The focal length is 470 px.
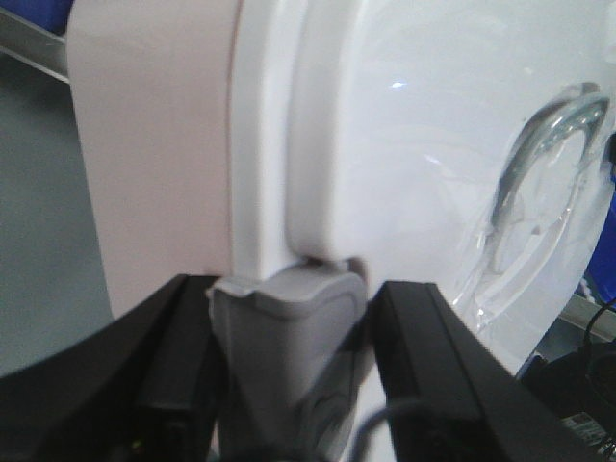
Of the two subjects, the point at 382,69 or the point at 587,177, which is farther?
the point at 587,177

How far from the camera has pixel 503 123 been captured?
157mm

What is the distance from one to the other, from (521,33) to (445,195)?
0.051m

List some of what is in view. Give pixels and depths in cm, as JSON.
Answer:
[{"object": "recessed handle", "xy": [539, 184], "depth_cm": 20.1}]

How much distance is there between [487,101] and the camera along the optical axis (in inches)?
5.53

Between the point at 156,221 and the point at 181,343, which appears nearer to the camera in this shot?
the point at 181,343

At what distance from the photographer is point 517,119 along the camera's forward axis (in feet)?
0.533

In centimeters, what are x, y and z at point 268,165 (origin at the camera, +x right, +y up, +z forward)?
(-0.6, 0.9, 9.5)

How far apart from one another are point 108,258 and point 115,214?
0.86 inches

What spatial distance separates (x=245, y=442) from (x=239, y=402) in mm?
10

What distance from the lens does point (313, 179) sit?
96mm

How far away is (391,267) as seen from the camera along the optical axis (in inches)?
5.13

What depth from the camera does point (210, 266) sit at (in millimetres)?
112

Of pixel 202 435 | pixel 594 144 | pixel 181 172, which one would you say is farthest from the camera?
pixel 594 144

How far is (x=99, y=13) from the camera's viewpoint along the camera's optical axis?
0.342 ft

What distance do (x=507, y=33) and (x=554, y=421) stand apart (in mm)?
106

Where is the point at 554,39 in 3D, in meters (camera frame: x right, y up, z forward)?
(0.084, 0.055, 0.155)

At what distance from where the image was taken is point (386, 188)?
11.5 centimetres
